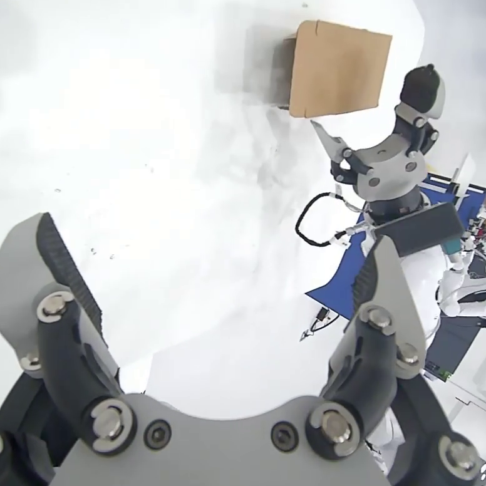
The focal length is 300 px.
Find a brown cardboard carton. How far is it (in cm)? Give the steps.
Location: (328, 52)
Opposite edges: (336, 113), (343, 25)
Apparent size = sqrt((343 - 336)^2 + (113 - 25)^2) = 88 px
Real size: about 8.4 cm
Depth = focal length * real size / apparent size = 300 * 8.4 / 88 = 28.6 cm
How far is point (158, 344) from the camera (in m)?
0.39
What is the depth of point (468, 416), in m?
5.94
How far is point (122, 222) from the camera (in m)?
0.28
